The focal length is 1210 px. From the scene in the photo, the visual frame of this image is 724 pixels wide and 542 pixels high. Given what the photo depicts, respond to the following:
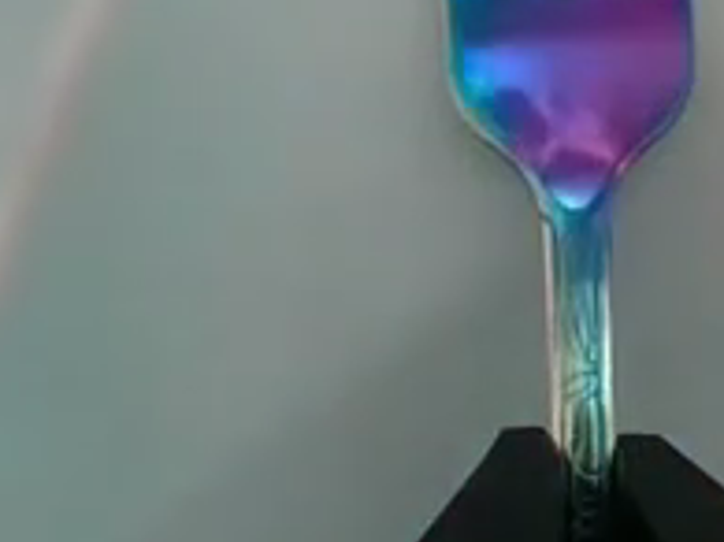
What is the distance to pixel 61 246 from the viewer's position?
124mm

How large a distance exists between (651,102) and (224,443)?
53 millimetres

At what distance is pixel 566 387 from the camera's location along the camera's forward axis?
111mm

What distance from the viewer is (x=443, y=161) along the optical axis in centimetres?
11.8

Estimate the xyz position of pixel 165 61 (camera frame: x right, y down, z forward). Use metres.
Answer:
(-0.019, -0.021, 0.123)

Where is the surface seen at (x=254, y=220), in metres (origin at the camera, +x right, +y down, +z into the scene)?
(-0.010, -0.005, 0.121)

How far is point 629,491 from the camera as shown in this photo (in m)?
0.090

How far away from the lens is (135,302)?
0.122 metres

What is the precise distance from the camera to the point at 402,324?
11.7cm

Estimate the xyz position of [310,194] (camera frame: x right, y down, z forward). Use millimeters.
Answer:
(-5, -7, 120)

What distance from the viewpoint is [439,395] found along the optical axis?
117 mm

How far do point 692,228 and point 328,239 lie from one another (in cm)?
3.5

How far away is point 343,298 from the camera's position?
0.118 meters

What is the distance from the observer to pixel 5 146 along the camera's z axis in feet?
0.414
